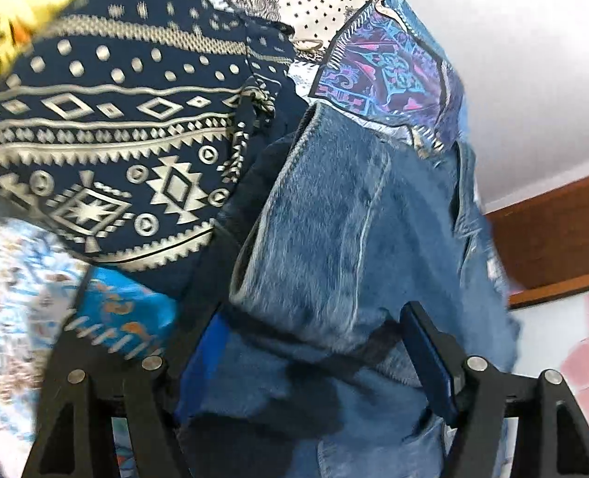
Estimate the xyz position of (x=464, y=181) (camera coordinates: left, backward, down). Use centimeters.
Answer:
(-18.0, -26.1, -6.2)

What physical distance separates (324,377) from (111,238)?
0.423 feet

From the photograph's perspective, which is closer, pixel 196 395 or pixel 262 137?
pixel 196 395

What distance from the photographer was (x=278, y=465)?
0.348ft

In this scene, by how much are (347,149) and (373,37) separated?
0.353 meters

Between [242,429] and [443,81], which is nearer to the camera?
[242,429]

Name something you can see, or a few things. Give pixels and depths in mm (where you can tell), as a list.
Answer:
- denim sleeve (338, 212)
- navy patterned garment (105, 142): 122 mm

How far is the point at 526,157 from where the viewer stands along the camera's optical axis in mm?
1418

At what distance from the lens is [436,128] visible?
1.188ft

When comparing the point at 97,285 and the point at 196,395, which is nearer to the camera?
the point at 196,395

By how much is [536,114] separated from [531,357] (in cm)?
135.8

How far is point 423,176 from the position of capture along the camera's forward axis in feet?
0.754

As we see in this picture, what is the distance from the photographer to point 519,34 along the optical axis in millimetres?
755

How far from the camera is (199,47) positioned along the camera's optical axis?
16.9cm

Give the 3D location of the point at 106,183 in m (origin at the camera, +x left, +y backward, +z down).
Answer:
(0.099, -0.124, -0.028)

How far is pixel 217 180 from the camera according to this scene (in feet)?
0.528

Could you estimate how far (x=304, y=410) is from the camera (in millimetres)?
124

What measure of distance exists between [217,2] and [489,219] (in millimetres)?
2341
